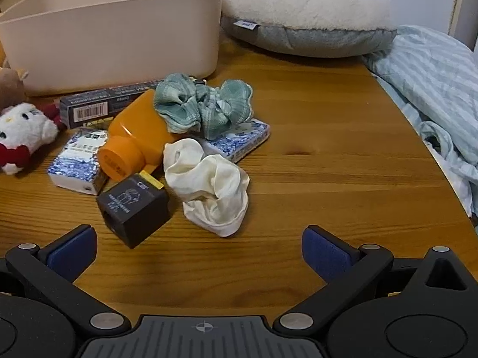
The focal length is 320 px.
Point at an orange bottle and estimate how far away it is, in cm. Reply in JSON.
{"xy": [139, 136], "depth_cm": 24.9}
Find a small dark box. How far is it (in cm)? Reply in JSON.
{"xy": [134, 208], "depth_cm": 20.7}
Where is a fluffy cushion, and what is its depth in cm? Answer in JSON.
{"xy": [320, 18], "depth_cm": 36.2}
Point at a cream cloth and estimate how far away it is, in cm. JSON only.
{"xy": [210, 185], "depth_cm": 21.2}
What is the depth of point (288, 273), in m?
0.201
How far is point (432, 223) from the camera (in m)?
0.220
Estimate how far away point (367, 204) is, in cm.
24.3
